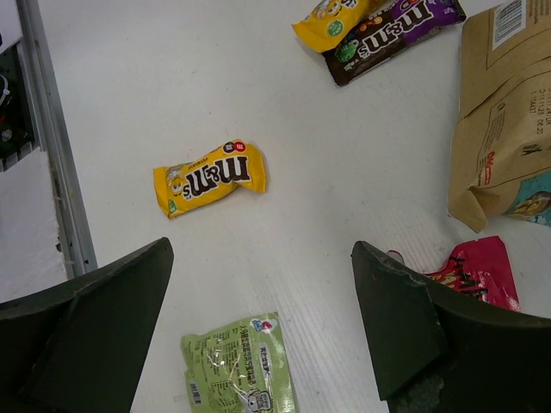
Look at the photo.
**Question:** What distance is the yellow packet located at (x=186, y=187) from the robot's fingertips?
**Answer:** 22.4 cm.

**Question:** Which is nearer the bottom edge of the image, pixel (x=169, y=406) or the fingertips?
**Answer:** Pixel (x=169, y=406).

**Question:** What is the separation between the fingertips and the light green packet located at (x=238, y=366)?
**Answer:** 19.3 cm.

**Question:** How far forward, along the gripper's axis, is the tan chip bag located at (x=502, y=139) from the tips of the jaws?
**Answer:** 7.6 cm.

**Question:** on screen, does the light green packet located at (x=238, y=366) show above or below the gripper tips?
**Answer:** Below.

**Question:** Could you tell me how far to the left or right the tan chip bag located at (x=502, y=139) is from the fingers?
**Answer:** Right by 13.9 cm.

